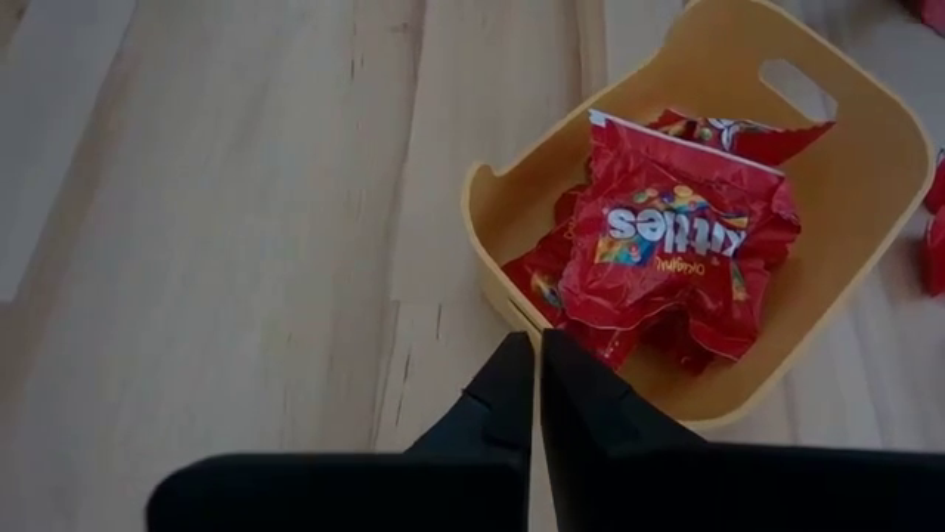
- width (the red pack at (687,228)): 7 cm
